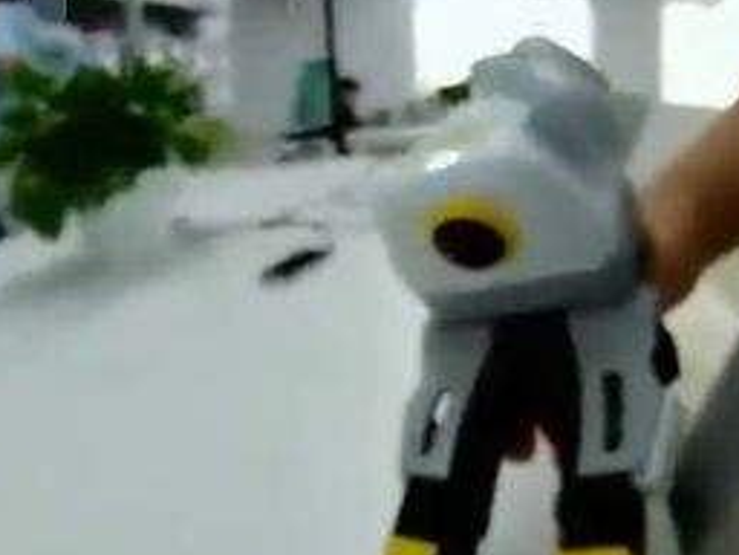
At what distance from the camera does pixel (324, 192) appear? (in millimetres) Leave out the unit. 1231
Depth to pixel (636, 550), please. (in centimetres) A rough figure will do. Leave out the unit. 15
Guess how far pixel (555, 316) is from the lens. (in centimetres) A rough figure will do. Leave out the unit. 20
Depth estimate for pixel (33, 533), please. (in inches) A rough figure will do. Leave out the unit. 11
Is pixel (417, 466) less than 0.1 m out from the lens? no
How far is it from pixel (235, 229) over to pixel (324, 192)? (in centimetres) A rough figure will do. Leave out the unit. 30
